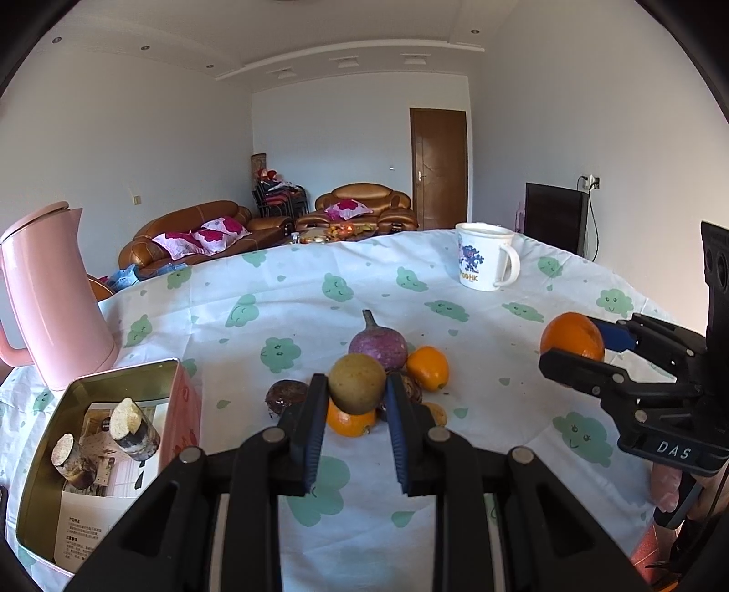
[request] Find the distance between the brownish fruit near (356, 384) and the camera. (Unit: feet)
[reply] 0.4 ft
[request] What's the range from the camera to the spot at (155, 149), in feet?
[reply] 6.6 ft
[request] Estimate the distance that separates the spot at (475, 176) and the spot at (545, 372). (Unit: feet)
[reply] 14.3 ft
